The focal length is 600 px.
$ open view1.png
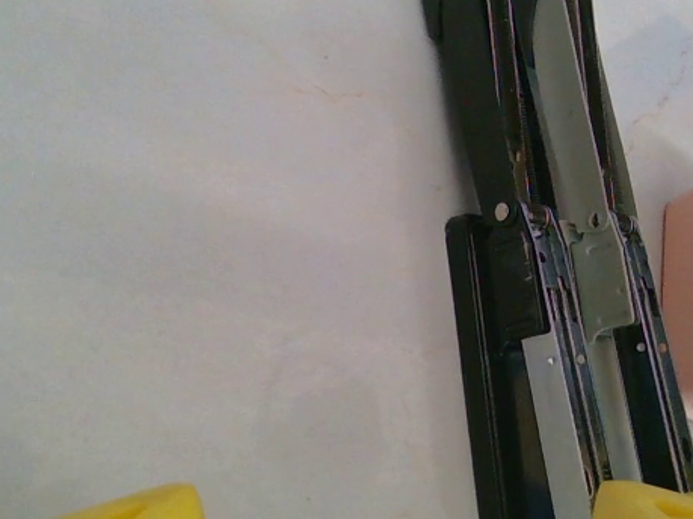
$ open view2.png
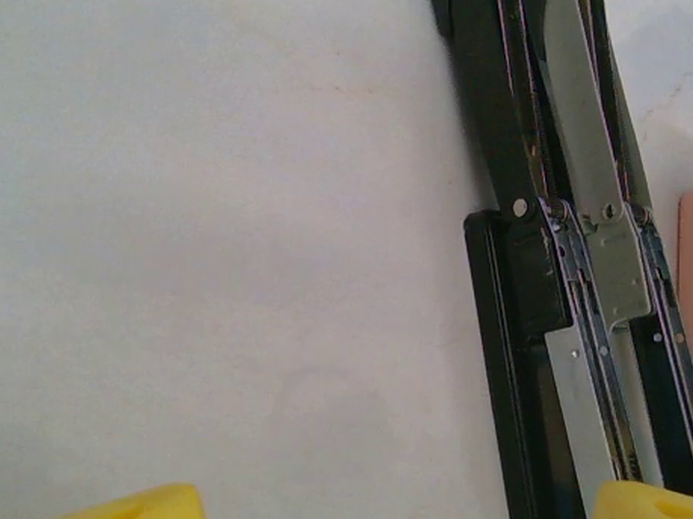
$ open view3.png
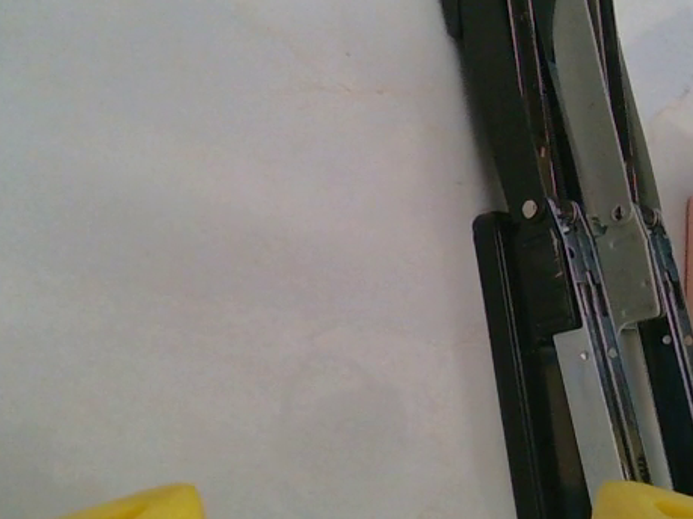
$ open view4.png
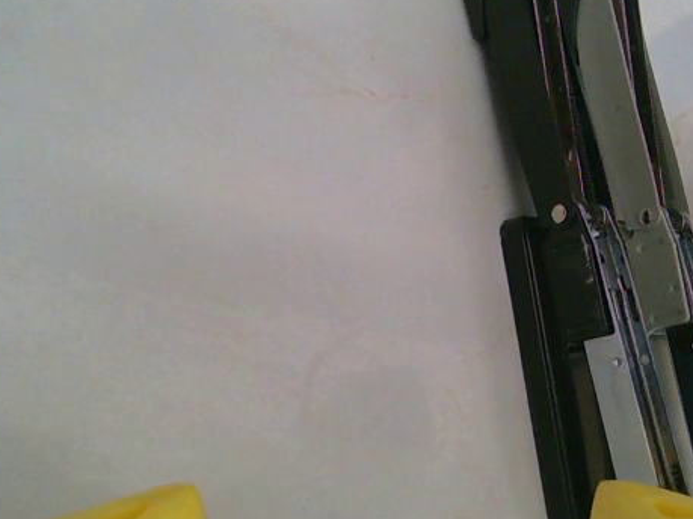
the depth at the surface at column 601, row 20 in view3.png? 24.5 cm.
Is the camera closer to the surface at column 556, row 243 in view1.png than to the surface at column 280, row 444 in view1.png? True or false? False.
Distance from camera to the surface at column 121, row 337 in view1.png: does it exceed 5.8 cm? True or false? True.
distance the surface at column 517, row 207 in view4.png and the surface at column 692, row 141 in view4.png 14.7 cm.
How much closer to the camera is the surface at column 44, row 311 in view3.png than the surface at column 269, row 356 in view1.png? 2.5 cm.
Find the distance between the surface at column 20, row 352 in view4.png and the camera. 12.6 cm.
